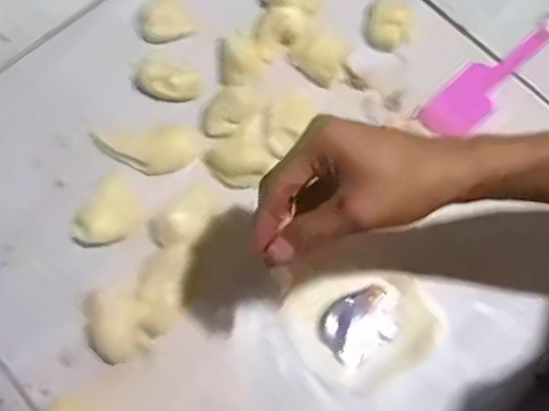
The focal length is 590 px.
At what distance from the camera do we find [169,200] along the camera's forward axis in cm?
48.4

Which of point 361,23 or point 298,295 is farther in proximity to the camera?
point 361,23

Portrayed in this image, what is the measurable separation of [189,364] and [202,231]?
10.2cm

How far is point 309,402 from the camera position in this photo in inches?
18.22

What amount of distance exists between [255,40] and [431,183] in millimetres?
274

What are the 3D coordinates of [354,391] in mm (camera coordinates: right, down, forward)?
(60, 140, 466)

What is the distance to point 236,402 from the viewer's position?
0.459m

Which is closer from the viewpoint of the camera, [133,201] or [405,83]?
[133,201]

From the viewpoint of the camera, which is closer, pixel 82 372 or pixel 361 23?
pixel 82 372

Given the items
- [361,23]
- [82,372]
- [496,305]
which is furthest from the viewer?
[361,23]

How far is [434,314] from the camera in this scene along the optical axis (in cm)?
48.6

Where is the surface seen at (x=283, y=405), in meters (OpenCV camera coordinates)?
(0.006, 0.149, 0.461)

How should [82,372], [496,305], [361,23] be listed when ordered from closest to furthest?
1. [82,372]
2. [496,305]
3. [361,23]

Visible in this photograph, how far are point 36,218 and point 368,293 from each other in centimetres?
27.4

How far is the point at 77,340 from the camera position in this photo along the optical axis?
1.468 ft

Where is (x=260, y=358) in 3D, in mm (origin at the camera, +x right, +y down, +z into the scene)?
(-12, 117, 466)

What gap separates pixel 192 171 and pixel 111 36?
0.152 meters

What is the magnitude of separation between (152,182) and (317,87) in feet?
0.560

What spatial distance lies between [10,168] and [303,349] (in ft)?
0.925

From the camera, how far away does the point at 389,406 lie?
18.30 inches

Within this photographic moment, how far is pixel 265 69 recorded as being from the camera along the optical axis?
20.67 inches

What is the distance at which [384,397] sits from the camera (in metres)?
0.467

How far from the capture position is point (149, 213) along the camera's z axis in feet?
1.576
